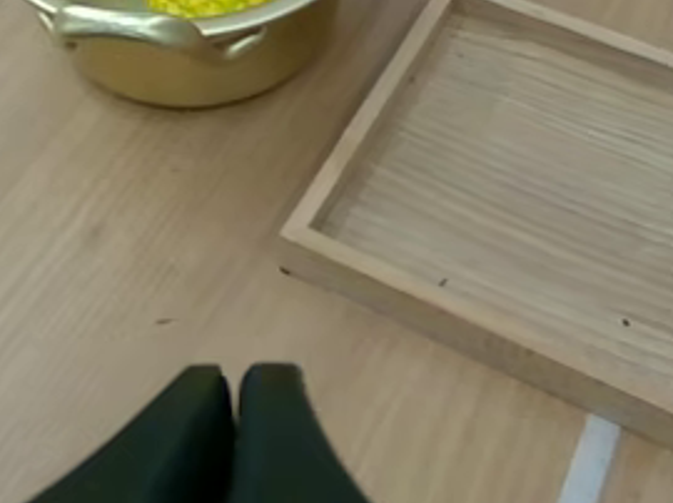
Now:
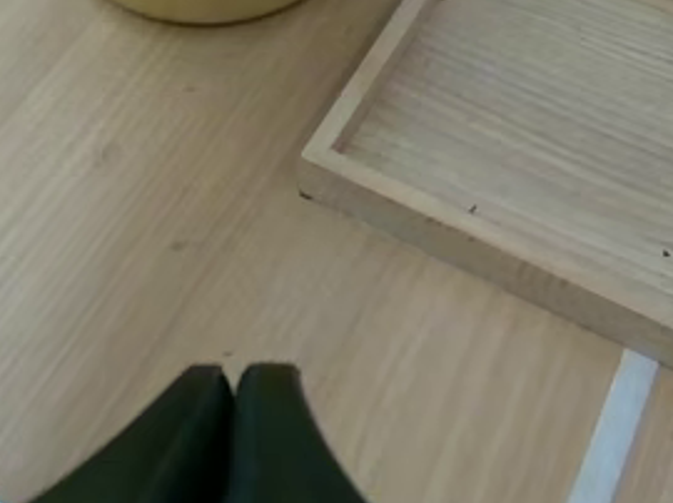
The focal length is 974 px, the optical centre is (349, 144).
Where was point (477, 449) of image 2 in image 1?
out of view
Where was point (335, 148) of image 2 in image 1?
[312, 226]
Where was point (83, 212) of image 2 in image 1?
[73, 290]
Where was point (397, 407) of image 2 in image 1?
[373, 473]
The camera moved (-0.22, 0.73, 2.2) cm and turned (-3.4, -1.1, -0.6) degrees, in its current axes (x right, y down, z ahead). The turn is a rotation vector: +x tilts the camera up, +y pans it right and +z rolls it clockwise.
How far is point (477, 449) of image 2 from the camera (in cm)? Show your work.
Same point in image 1: out of view, so can't triangulate
Depth ≈ 30.8 cm
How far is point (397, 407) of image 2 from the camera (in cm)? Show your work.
Same point in image 1: (373, 473)
Lens distortion: small
Corrected for the turn = (373, 473) rotated by (3.4, 1.1, 0.6) degrees = (388, 410)
Disparity in x = 388 - 397 = -9 px, too small to triangulate
Depth ≈ 31.6 cm
